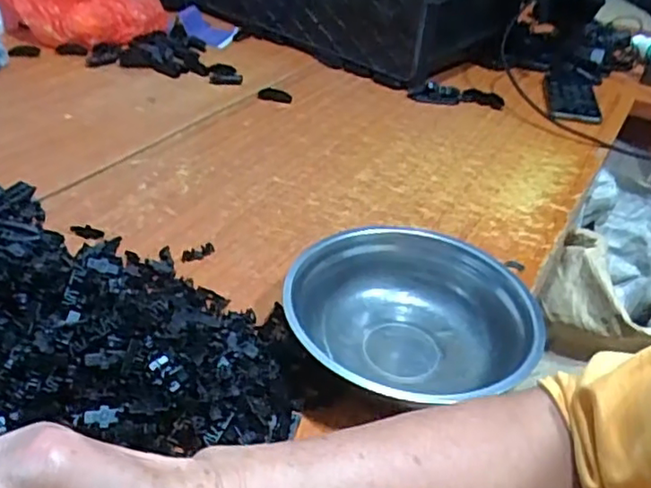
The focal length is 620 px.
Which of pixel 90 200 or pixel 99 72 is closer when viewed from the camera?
pixel 90 200

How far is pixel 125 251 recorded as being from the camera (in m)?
0.616

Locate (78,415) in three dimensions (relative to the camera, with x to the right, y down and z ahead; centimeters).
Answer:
(-17.3, 12.0, 43.2)

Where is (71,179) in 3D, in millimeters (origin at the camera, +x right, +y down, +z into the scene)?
(-305, -77, 729)

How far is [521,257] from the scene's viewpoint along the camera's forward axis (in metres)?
0.686

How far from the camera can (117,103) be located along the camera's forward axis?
911 mm

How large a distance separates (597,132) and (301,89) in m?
0.488

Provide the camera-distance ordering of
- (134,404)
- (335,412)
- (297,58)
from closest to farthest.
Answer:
(134,404), (335,412), (297,58)

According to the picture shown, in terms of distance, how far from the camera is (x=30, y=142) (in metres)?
0.802

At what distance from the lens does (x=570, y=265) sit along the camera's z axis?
2.680ft

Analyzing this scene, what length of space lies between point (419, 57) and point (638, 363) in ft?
2.786

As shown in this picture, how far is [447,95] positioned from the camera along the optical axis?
105.2 cm

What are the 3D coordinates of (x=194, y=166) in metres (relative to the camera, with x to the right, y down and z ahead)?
(-0.170, -0.101, 0.789)

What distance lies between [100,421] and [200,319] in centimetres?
11.2

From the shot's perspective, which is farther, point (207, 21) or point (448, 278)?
point (207, 21)

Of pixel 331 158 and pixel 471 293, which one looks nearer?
pixel 471 293

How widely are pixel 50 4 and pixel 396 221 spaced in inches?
31.80

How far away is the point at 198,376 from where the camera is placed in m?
0.455

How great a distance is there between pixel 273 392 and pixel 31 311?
191mm

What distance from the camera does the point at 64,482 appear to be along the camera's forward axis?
23.2 cm

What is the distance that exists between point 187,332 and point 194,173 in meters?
0.342

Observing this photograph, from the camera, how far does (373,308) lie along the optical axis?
1.900 feet

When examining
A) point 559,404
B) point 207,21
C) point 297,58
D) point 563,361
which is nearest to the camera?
point 559,404
